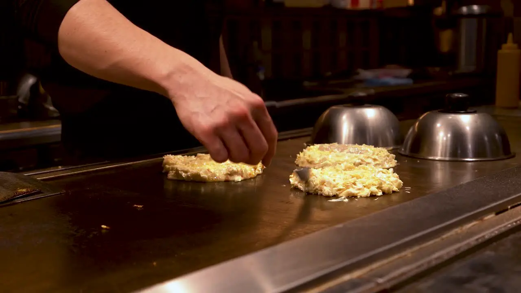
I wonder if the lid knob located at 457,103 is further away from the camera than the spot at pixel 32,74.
no

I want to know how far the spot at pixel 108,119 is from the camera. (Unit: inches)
It's about 61.8 inches away.

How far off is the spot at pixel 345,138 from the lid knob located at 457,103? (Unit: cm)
Roughly 18.7 centimeters.

